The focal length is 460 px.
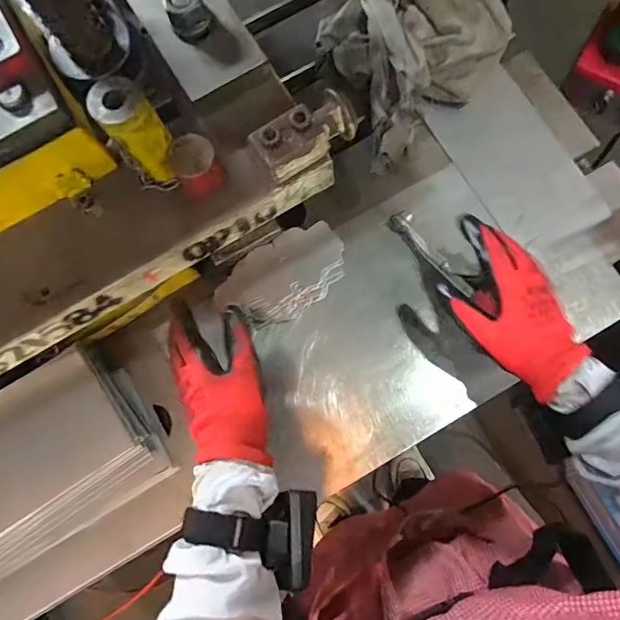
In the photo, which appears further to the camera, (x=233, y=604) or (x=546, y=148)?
(x=546, y=148)

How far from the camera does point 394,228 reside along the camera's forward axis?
0.539 metres

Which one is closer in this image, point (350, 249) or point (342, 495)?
point (350, 249)

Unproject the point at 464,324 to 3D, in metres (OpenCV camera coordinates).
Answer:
(0.135, 0.013, 0.396)

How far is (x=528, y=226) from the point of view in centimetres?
52.8

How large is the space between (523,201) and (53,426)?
0.583 meters

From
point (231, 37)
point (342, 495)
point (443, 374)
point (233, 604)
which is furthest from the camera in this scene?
point (342, 495)

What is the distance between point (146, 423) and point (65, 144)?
284mm

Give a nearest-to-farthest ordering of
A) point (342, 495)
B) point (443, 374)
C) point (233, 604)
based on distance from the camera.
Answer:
point (233, 604)
point (443, 374)
point (342, 495)

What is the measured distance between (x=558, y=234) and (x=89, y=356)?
54.0cm

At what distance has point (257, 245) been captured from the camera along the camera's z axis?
0.479 meters

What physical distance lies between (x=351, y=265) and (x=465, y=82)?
0.877 feet

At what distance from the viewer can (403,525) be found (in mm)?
514

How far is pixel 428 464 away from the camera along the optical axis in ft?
4.145

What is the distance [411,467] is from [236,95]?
3.466 ft

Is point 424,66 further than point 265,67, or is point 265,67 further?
point 424,66

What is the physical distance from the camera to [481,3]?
0.550 metres

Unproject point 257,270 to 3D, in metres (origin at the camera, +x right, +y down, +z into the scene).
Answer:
(-0.053, -0.040, 0.478)

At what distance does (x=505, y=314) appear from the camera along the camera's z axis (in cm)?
38.1

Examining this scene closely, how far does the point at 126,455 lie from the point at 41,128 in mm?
311

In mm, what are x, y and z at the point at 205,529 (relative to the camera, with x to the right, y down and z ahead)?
(-76, 163, 351)

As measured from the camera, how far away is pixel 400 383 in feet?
1.673

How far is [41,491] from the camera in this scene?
0.502 metres
